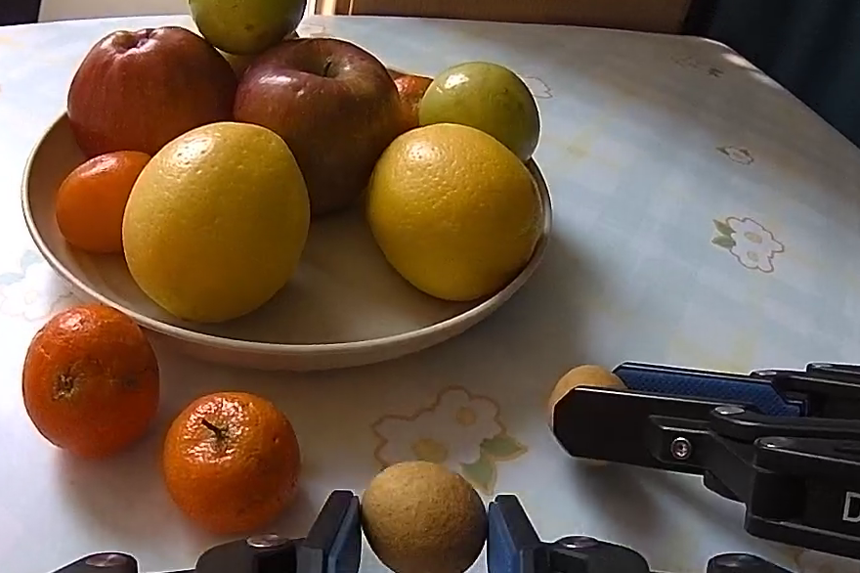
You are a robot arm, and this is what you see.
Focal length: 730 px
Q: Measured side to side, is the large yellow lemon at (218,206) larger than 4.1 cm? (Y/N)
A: Y
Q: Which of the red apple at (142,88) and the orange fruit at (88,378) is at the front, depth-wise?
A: the orange fruit
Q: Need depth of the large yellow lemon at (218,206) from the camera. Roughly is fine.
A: 19 cm
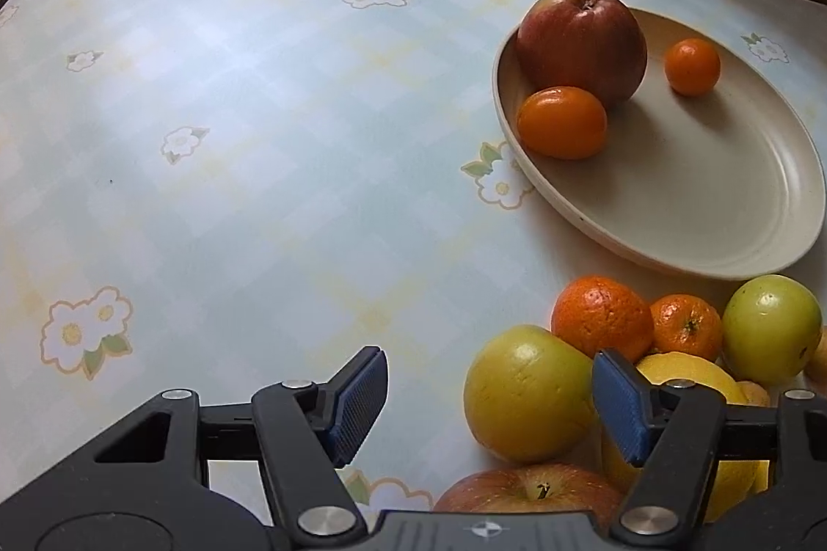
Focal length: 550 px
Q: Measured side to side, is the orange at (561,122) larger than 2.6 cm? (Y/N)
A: Y
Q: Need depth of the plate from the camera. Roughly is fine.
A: 28 cm
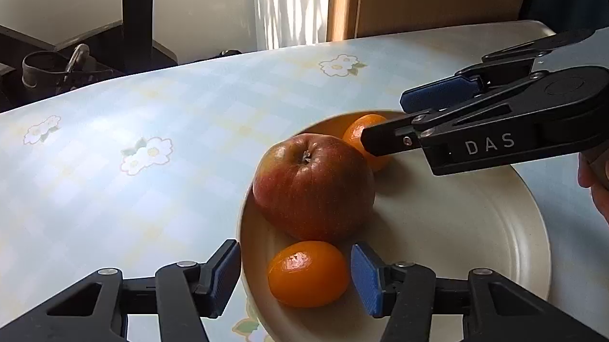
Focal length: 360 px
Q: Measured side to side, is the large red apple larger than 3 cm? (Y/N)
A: Y
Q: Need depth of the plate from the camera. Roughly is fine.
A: 22 cm
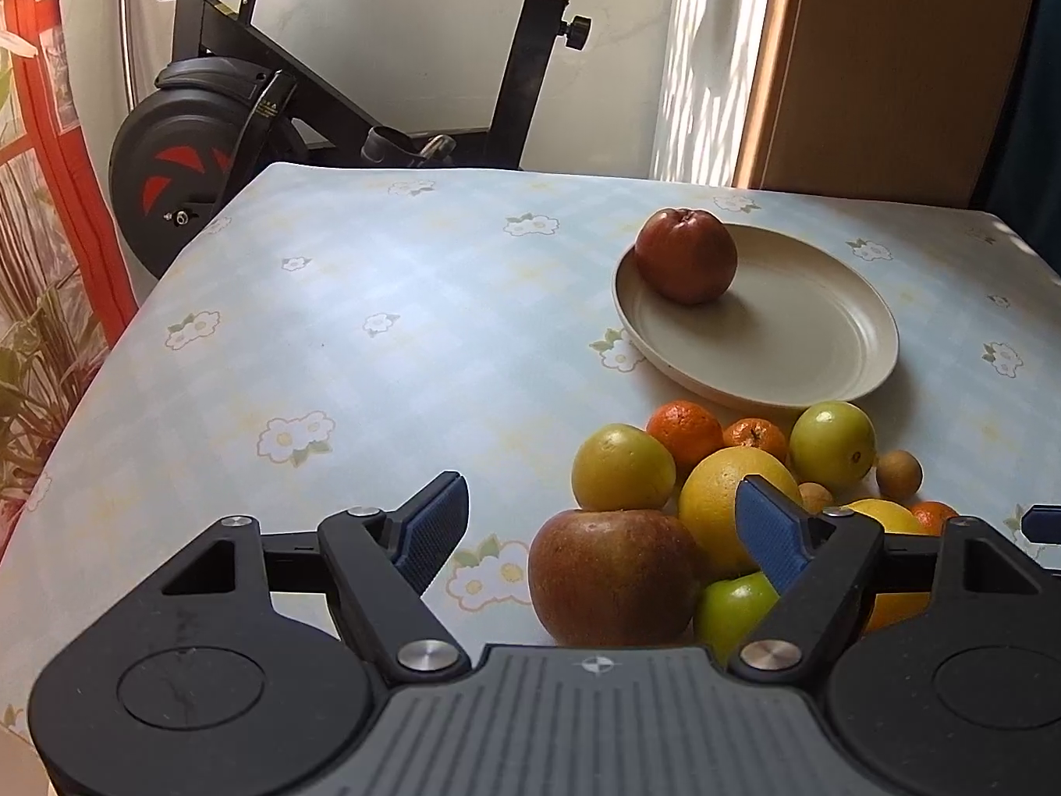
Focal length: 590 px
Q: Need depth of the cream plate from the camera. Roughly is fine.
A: 38 cm
